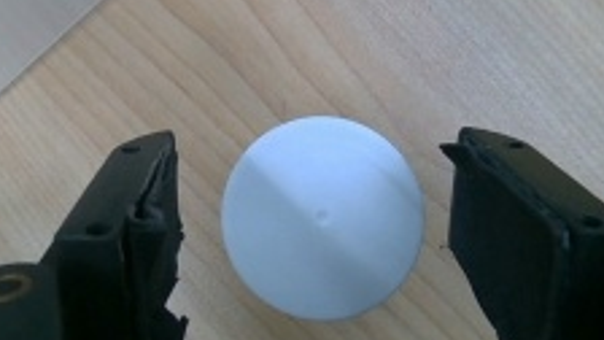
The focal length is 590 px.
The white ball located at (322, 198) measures 3.8 cm across.
